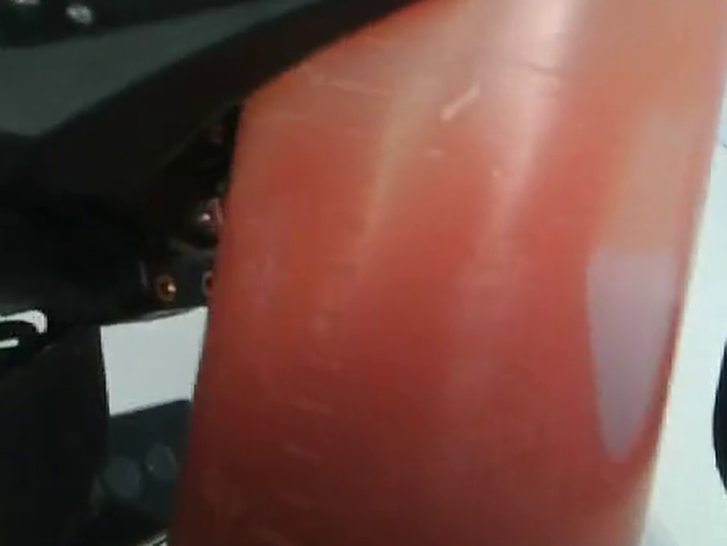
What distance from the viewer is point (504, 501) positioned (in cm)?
9.1

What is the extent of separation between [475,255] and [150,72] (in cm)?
3.9

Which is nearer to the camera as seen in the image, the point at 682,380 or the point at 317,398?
the point at 317,398

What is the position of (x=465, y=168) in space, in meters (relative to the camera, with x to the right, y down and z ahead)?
(0.011, -0.011, 0.085)

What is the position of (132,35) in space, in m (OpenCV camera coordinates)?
(-0.024, -0.025, 0.084)

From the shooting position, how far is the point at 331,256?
3.47 inches

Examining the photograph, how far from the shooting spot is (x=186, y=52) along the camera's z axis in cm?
8.3

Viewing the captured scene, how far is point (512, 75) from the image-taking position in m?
0.084

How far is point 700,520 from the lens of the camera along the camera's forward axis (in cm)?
31.6

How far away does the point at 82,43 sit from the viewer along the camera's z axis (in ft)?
0.277

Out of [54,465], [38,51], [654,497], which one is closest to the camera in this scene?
[38,51]

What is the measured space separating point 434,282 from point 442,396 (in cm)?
1.2

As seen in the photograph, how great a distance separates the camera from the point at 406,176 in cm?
8.6

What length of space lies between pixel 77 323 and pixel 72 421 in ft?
0.057

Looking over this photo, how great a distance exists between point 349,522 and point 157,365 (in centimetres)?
35.4

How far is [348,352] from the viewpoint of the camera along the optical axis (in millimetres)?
89

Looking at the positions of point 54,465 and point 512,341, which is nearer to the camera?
point 512,341

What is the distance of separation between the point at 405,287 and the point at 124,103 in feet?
0.117

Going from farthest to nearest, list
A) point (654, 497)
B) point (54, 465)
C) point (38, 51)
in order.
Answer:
point (654, 497) → point (54, 465) → point (38, 51)

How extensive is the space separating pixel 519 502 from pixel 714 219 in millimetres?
386

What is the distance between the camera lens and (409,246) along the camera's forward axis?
0.086m

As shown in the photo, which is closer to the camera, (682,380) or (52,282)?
(52,282)

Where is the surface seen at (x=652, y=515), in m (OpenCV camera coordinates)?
(0.113, 0.094, 0.322)
